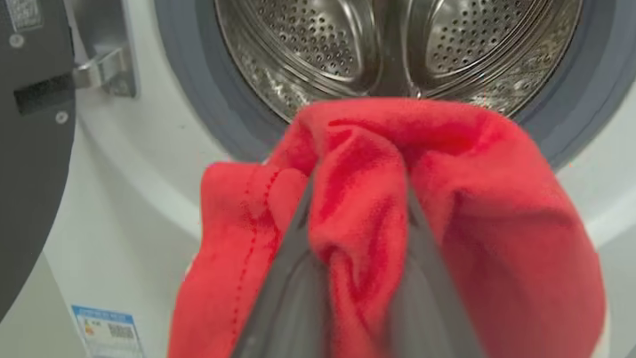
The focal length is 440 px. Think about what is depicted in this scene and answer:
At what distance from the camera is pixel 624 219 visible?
33.9cm

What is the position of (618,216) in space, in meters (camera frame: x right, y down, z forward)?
(0.251, 0.033, 0.342)

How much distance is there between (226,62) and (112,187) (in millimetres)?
142

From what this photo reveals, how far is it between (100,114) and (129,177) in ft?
0.186

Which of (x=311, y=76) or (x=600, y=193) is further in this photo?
(x=311, y=76)

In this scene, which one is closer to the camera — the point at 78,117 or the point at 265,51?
the point at 78,117

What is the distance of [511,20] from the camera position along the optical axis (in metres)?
0.635

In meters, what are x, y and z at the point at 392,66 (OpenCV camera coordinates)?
(0.124, -0.188, 0.710)

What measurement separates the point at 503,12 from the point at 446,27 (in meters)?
0.090

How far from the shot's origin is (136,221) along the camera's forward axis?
0.412 metres

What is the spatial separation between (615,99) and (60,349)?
705 mm

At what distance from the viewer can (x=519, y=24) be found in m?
0.635

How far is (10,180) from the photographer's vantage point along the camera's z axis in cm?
29.0

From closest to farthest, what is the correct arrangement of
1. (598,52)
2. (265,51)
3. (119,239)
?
(598,52) < (119,239) < (265,51)

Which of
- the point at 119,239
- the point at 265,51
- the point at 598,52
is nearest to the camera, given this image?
the point at 598,52

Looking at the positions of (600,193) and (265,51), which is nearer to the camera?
(600,193)

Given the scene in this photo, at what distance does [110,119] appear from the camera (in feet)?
1.204

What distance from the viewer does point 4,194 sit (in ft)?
0.952

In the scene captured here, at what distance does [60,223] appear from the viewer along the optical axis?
0.427 metres

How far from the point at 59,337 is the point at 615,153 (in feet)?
2.299

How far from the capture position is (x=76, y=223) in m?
0.424

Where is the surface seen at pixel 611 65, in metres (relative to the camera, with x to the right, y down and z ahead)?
(0.205, -0.078, 0.278)

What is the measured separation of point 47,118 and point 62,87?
0.86 inches
